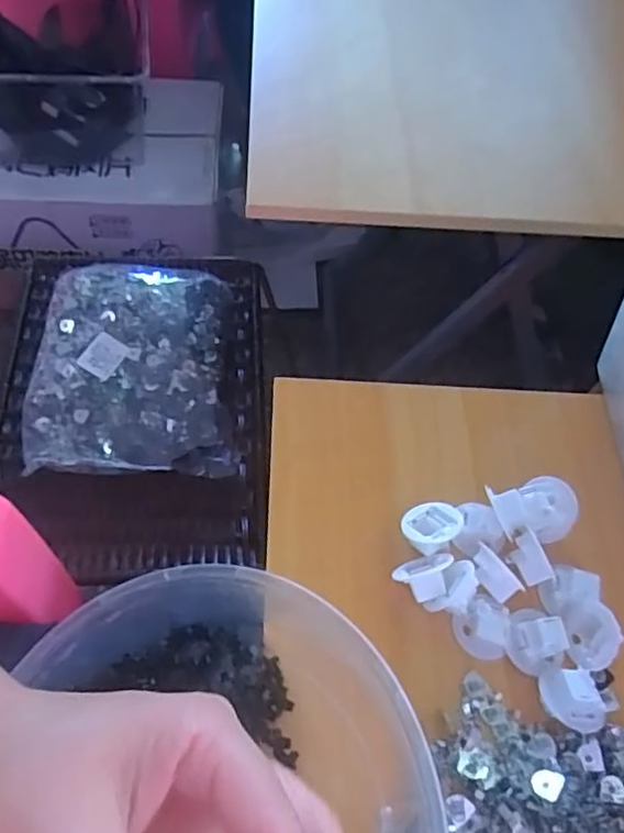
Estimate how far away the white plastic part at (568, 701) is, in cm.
31.0
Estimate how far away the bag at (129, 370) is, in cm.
58.1
